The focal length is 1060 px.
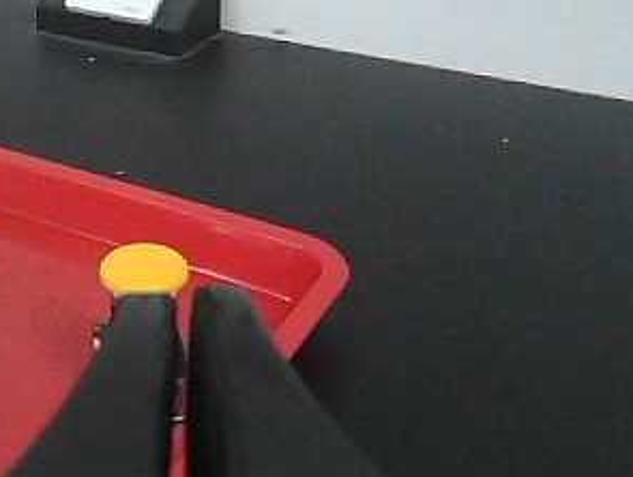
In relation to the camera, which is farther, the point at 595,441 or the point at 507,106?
the point at 507,106

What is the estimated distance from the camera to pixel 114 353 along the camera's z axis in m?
0.100

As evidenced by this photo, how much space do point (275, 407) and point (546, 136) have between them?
745 mm

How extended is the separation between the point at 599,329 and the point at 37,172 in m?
0.328

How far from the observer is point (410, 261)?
2.093ft

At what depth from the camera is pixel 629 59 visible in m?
0.873

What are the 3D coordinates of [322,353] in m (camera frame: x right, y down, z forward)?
(0.002, 0.057, 0.547)

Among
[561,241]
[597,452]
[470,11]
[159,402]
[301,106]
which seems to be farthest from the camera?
[470,11]

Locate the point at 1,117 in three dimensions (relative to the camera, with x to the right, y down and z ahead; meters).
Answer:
(-0.235, -0.089, 0.765)

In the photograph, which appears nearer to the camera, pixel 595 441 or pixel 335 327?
pixel 595 441

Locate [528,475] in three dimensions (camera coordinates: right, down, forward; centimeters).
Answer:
(8.9, 10.0, 48.9)

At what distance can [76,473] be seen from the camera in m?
0.080

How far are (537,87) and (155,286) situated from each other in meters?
0.543

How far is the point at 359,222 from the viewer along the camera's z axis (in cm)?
67.3

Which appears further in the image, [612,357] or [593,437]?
[612,357]

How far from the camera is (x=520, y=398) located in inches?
21.04

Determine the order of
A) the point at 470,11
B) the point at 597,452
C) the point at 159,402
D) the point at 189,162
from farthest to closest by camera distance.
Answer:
the point at 470,11 > the point at 189,162 > the point at 597,452 > the point at 159,402

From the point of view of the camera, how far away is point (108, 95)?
81.6 cm

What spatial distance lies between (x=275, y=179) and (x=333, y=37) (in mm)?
275

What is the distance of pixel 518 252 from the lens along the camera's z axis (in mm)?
657

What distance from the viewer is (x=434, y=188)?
72.4 cm

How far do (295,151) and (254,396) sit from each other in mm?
666

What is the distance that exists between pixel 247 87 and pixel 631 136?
29.3cm
